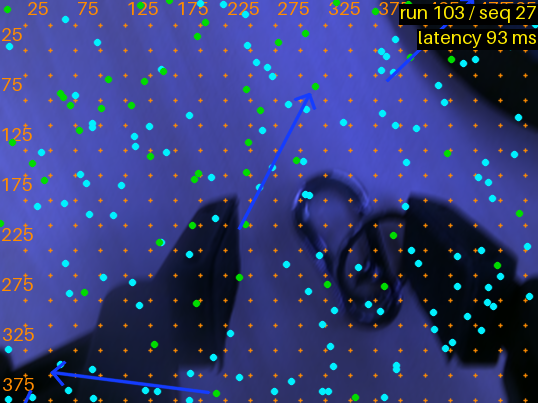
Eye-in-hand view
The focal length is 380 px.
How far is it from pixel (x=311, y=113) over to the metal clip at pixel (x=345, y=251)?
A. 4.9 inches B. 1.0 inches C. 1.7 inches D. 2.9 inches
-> C.
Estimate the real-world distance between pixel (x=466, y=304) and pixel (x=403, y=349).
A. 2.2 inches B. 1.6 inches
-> A.
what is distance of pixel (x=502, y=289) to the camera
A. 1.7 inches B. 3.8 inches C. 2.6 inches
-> C.
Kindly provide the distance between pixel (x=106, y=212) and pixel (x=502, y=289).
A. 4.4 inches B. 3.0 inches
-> A.
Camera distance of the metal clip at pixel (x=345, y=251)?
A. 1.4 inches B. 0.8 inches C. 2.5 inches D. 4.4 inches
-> D.
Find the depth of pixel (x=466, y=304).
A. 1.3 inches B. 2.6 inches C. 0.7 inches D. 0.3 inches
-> B.
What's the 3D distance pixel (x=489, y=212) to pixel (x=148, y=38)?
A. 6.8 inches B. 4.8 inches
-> B.
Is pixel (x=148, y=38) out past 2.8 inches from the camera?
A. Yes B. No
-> A.
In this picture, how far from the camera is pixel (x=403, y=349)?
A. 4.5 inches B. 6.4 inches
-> A.
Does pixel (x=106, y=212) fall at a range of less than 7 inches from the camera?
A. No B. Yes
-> B.
